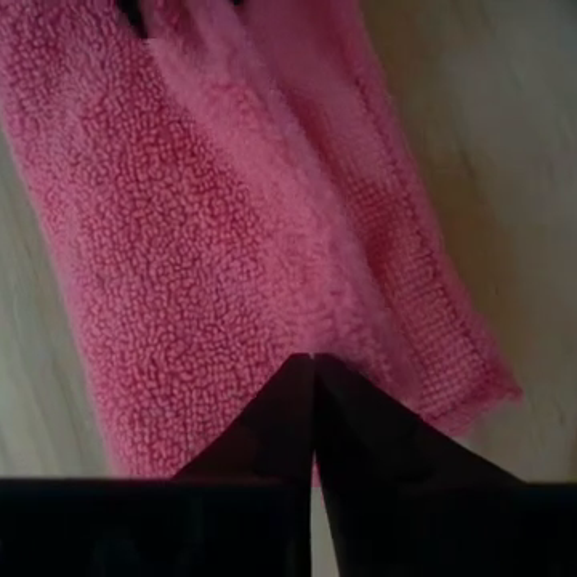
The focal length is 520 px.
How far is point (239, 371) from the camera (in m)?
0.13
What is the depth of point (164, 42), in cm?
12.1
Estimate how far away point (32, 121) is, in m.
0.13
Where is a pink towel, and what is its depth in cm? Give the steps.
Position in the image: (255, 241)
Endpoints: (56, 268), (411, 154)
Span in the image = √((411 − 56)² + (268 − 154)²) = 373 px
True span ≈ 9.4 cm
Distance from the camera = focal length × true span ÷ span in the image = 520 × 9.4 ÷ 373 = 13.1 cm
